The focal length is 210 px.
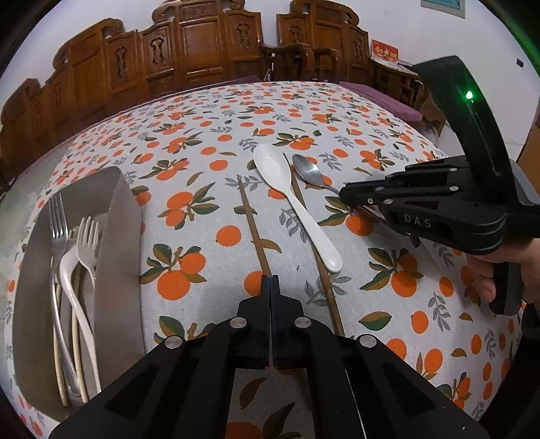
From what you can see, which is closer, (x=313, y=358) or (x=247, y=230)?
(x=313, y=358)

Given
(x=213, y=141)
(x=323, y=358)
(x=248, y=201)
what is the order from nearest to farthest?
(x=323, y=358) → (x=248, y=201) → (x=213, y=141)

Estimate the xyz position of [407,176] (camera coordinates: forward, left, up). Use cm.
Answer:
(14.8, -12.1, 4.7)

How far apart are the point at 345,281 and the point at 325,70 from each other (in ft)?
3.185

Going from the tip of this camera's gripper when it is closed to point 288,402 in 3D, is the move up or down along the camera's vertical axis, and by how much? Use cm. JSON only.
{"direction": "down", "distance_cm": 7.0}

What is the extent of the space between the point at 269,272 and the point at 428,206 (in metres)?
0.118

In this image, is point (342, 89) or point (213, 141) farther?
point (342, 89)

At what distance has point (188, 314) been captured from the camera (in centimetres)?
12.7

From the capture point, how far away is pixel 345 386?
46 mm

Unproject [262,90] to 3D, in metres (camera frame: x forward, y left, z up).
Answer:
(0.440, 0.018, 0.353)

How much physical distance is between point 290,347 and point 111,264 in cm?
11.5

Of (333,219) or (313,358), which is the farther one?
(333,219)

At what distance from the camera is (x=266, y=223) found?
177mm

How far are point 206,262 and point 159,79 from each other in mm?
1184

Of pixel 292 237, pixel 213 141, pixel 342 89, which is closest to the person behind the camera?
pixel 292 237

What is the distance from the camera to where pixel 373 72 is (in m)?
1.019

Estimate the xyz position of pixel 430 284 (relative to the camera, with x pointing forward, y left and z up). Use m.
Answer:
(0.139, -0.144, -0.049)

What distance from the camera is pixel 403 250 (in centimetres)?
16.2

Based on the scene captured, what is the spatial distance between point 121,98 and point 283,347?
132.1 cm

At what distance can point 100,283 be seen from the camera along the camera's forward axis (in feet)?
0.275

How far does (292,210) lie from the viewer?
186 mm

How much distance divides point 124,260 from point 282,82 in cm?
61.6

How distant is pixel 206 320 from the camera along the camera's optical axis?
4.95 inches

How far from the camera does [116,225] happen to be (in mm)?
119

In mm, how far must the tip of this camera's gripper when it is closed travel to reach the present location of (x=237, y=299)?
26

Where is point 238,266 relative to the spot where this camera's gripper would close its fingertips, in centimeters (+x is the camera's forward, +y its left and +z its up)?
(2.1, 2.3, 0.8)

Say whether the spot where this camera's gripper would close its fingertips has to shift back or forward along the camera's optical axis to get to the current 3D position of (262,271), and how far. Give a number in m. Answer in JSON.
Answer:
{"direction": "forward", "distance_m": 0.019}
